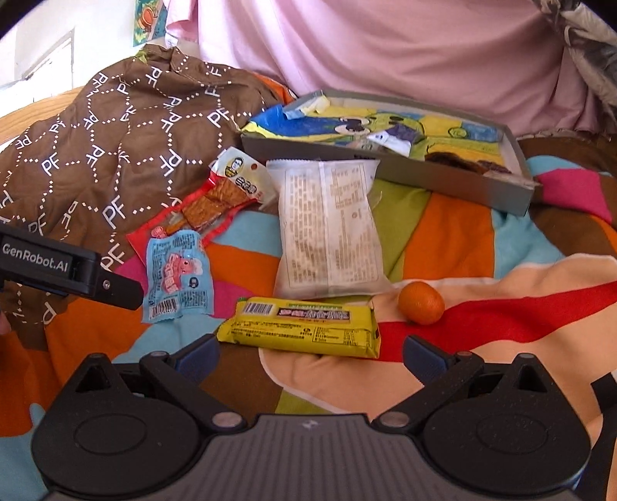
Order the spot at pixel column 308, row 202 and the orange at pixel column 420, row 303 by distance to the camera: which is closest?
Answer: the orange at pixel column 420, row 303
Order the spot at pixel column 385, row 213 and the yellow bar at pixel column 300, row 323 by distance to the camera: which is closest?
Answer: the yellow bar at pixel column 300, row 323
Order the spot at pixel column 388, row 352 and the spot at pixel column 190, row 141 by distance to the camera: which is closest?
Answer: the spot at pixel column 388, row 352
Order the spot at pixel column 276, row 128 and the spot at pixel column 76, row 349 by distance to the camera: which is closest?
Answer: the spot at pixel column 76, row 349
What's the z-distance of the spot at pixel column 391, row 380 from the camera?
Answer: about 167 mm
